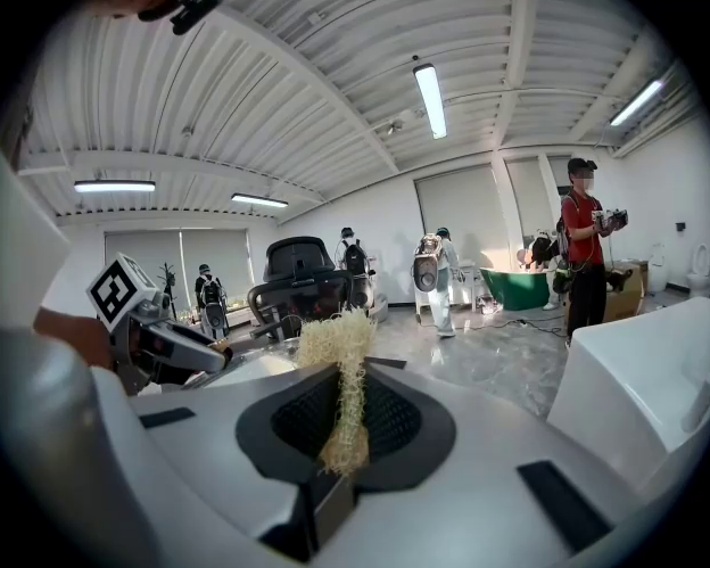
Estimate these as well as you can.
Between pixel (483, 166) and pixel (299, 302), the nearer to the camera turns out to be pixel (299, 302).
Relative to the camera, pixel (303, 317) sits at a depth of 0.81 m.
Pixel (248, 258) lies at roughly 4.14 m from the camera.
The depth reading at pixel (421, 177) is 2.92 m.
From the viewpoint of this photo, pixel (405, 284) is 3.33 m away.
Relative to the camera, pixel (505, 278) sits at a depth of 1.96 m.
